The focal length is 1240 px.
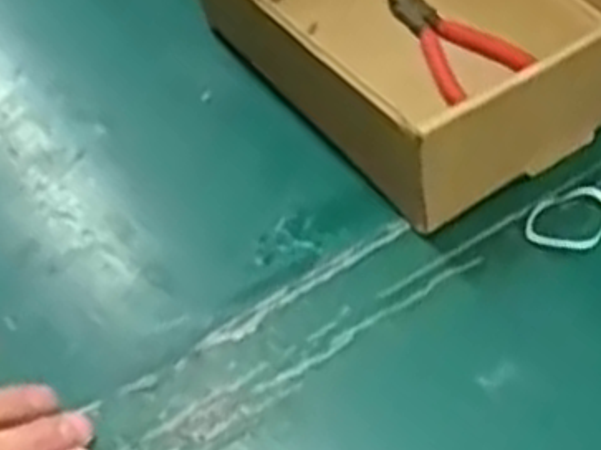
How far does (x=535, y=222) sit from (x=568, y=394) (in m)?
0.092

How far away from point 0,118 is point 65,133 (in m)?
0.045

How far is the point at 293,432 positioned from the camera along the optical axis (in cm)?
52.8

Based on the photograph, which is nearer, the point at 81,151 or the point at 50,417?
the point at 50,417

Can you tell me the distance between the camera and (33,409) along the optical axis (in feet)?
1.769

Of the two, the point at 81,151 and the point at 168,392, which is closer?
the point at 168,392

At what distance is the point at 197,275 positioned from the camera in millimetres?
595

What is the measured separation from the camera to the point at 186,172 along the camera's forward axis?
63.6 centimetres

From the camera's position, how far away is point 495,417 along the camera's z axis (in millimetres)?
521

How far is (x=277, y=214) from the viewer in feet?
1.982

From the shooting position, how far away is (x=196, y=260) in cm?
60.2

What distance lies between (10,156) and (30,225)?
0.169 ft

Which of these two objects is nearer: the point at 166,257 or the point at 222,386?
the point at 222,386

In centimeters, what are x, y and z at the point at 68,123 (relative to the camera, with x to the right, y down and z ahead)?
(-12.2, -5.4, 66.7)

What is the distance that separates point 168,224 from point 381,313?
12.3cm

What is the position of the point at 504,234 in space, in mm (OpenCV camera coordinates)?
(96, 4, 581)

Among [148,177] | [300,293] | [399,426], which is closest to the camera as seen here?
[399,426]

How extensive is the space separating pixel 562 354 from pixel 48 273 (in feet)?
0.802

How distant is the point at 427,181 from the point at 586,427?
0.128 meters

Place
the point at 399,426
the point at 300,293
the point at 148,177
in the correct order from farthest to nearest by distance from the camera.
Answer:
the point at 148,177 > the point at 300,293 > the point at 399,426

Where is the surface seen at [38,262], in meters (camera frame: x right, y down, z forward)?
(-0.124, 0.017, 0.608)

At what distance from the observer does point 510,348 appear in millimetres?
543

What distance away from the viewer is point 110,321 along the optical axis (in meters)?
0.577
